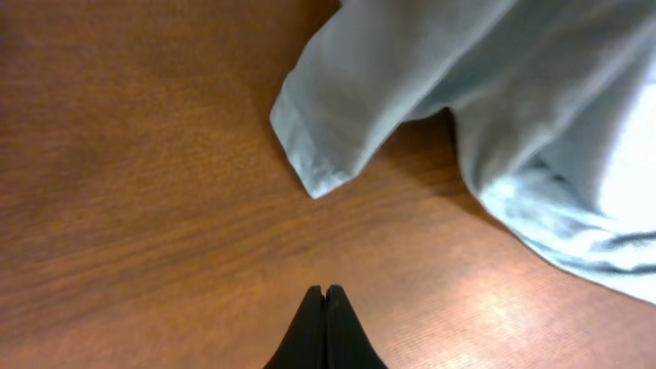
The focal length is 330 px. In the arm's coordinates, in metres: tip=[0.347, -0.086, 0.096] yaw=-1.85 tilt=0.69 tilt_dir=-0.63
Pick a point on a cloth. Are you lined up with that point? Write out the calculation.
Cloth: at (538, 67)
Going straight down, the gripper lands at: (277, 274)
Offset right in the image ~ 0.086 m
Offset up in the image ~ 0.087 m
Image right, in the arm's axes = (cos(yaw), sin(yaw)) = (cos(-1.85), sin(-1.85)) = (-0.276, -0.961)
Image up, in the arm's axes = (-sin(yaw), cos(yaw)) = (0.961, -0.276)
Move = offset right * image right + offset up * image up = 0.086 * (-0.276, -0.961) + 0.087 * (0.961, -0.276) = (0.060, -0.107) m
New position = tip + move = (0.347, -0.086) + (0.060, -0.107) = (0.407, -0.193) m
Distance to move = sqrt(0.060**2 + (-0.107)**2) = 0.123 m
Lined up (within 0.02 m)? 0.123 >= 0.02, so no
